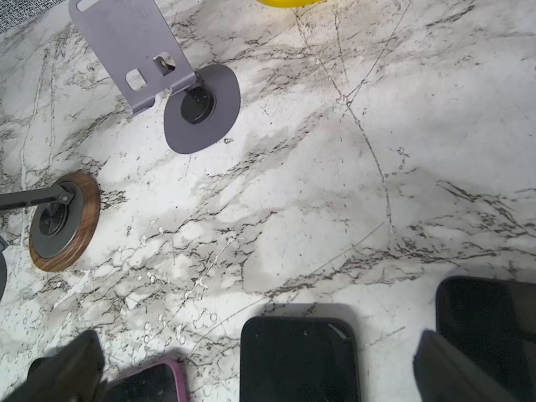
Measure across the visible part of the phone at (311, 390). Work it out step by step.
Real size: about 7.2 cm
Edges: (239, 390), (359, 390)
Apparent size = 359 - 239 = 120 px
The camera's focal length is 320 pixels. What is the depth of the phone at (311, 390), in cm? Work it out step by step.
Depth = focal length * real size / apparent size = 320 * 7.2 / 120 = 19.2 cm
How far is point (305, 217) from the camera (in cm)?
22.2
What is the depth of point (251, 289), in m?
0.222
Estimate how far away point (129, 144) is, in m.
0.329
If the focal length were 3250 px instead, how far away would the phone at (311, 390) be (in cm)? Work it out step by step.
Depth = focal length * real size / apparent size = 3250 * 7.2 / 120 = 195.0 cm
